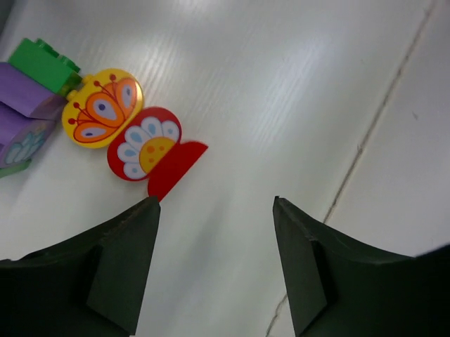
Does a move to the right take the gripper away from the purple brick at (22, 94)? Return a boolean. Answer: True
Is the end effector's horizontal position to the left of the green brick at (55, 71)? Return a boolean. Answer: False
